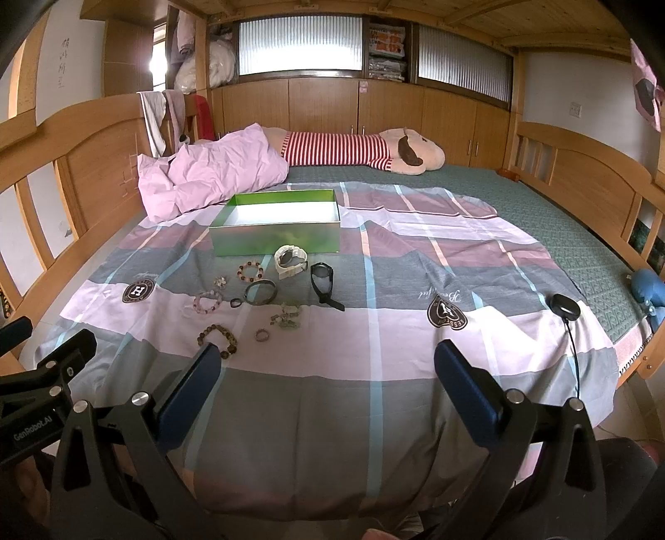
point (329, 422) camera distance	255 mm
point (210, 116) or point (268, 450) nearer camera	Point (268, 450)
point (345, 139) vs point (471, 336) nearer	Point (471, 336)
